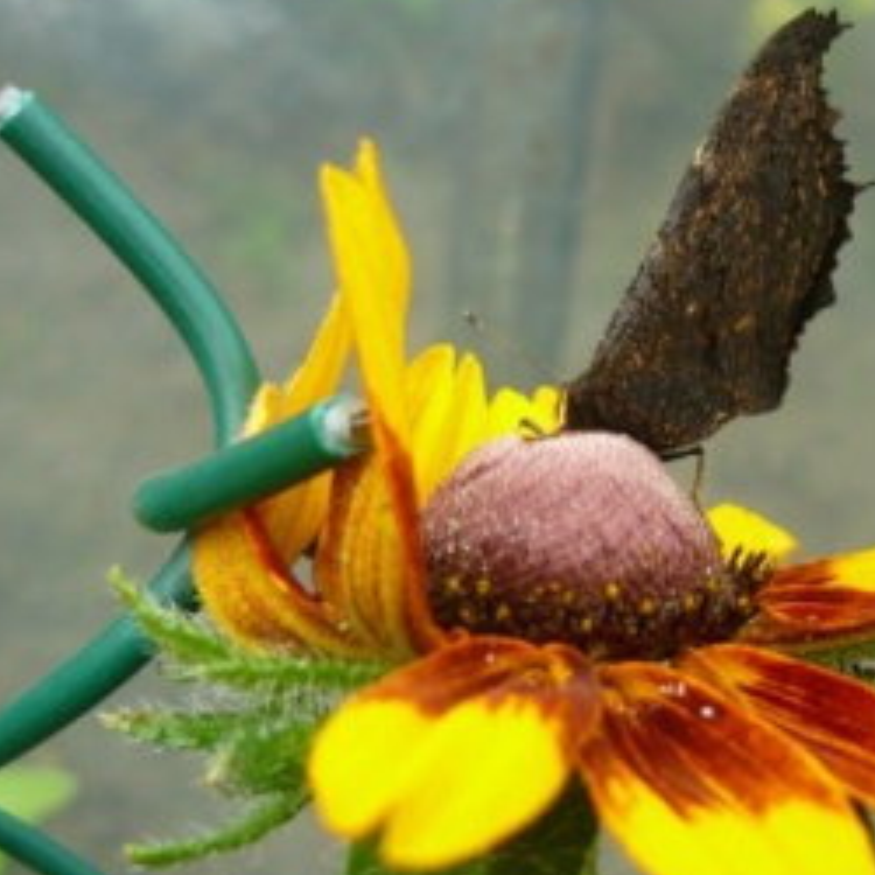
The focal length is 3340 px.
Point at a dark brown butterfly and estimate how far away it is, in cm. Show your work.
Pixel: (729, 260)
Edges: (645, 442), (841, 22)
Apparent size = sqrt((841 - 645)**2 + (442 - 22)**2) = 463 px
Actual size ~ 3.3 cm
Distance = focal length * actual size / apparent size = 3340 * 3.3 / 463 = 23.8 cm
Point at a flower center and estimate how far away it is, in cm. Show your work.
Pixel: (579, 551)
Edges: (425, 512), (750, 593)
Apparent size = sqrt((750 - 425)**2 + (593 - 512)**2) = 335 px
Actual size ~ 2.3 cm
Distance = focal length * actual size / apparent size = 3340 * 2.3 / 335 = 22.9 cm
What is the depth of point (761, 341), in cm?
24.1
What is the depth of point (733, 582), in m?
0.236
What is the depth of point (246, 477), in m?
0.209
